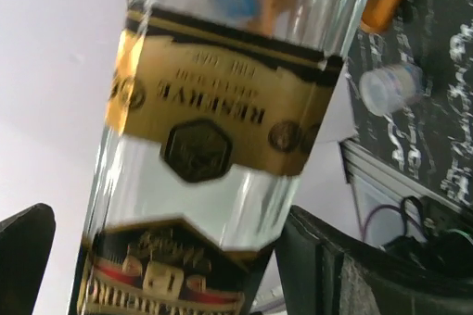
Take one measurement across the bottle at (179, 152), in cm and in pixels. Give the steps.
Physical size ≈ 5.4 cm
Endpoints: (102, 137), (298, 177)
Size in the image = sqrt((298 - 102)^2 + (177 - 137)^2) = 200 px
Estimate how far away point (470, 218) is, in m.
0.502
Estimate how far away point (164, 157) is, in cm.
10.5
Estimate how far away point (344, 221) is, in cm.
84.9
